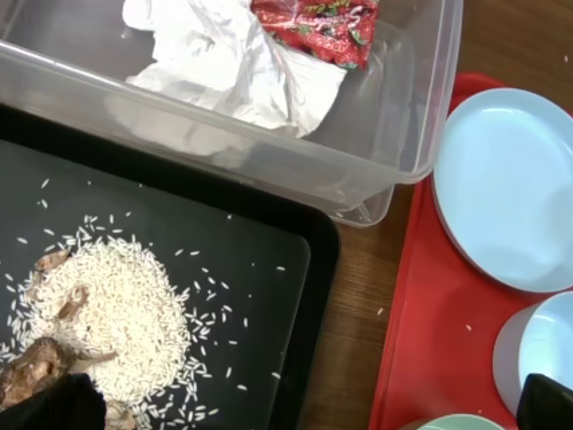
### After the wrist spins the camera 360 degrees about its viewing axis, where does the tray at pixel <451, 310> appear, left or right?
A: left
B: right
B

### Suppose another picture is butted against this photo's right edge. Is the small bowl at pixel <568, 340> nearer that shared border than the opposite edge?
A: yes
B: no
A

